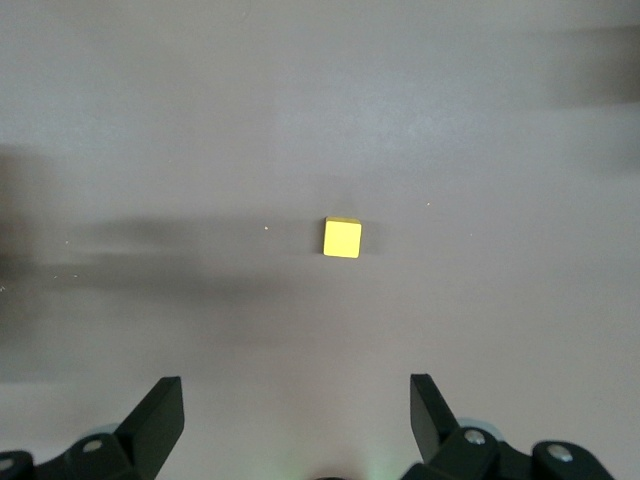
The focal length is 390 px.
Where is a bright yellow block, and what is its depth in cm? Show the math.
Pixel: (343, 232)
Opposite edges: (340, 256), (344, 218)
Size in the image = √((344 − 340)² + (256 − 218)²) = 38 px
Physical size ≈ 5.5 cm
Depth = focal length × physical size ÷ size in the image = 390 × 5.5 ÷ 38 = 56.4 cm
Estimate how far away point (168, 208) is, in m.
0.58
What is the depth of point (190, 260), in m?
0.60
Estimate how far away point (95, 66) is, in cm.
54.3
